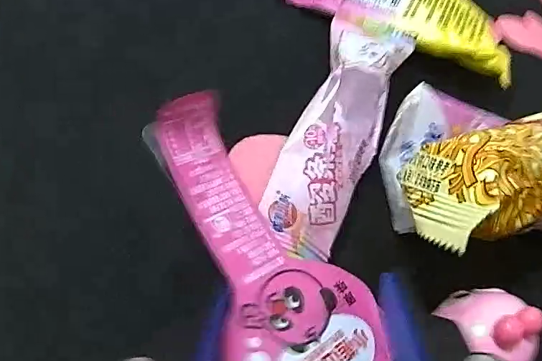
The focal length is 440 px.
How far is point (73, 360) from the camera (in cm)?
10.5
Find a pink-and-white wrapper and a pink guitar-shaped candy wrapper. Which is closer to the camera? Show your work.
Pink-and-white wrapper: pixel (332, 144), depth ≈ 15.1 cm
Pink guitar-shaped candy wrapper: pixel (304, 341), depth ≈ 10.6 cm
Comparison: 10.6 < 15.1
Closer to the camera: pink guitar-shaped candy wrapper
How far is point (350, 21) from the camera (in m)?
0.193
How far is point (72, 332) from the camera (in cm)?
10.9
